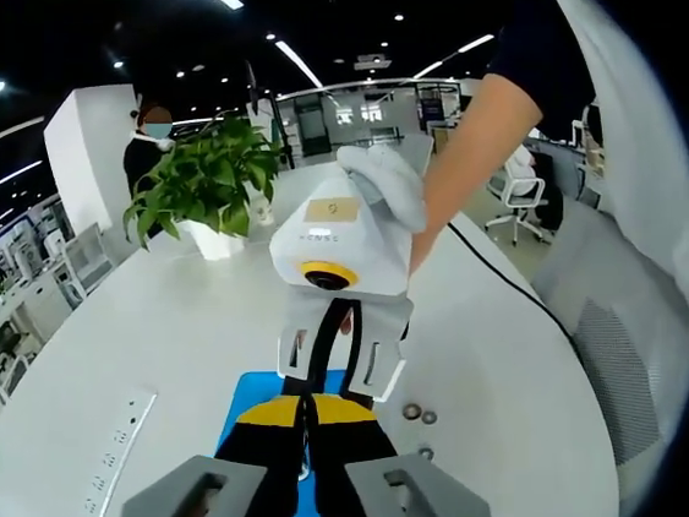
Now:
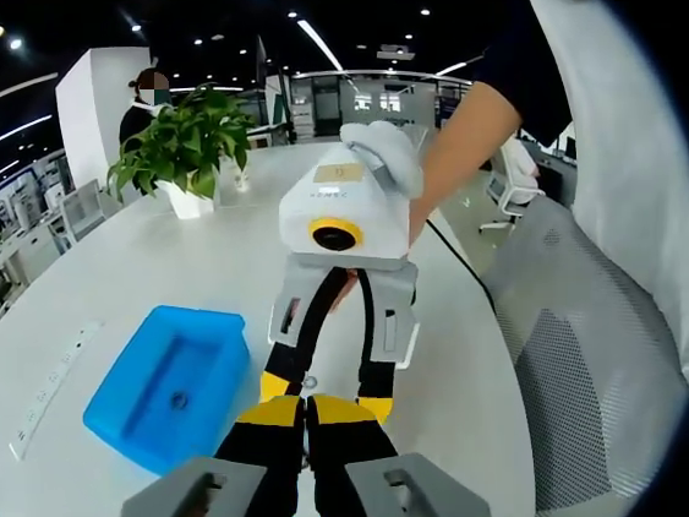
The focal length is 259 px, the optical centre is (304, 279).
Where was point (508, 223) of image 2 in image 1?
[511, 216]
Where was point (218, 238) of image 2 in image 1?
[264, 278]
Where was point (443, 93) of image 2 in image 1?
[423, 95]
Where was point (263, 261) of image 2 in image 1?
hidden
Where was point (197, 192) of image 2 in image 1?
[230, 231]
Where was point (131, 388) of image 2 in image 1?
hidden
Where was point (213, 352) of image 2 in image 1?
hidden
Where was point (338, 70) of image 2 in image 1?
[318, 87]
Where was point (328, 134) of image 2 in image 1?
[316, 153]
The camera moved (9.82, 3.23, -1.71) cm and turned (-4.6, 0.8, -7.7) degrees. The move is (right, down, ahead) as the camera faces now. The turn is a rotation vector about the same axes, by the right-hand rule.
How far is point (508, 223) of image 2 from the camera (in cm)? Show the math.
Same point in image 1: (511, 216)
Lens distortion: too large to triangulate
Depth ≈ 170.4 cm
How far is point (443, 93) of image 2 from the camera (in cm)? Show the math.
Same point in image 1: (423, 95)
Lens distortion: too large to triangulate
Depth ≈ 406.9 cm
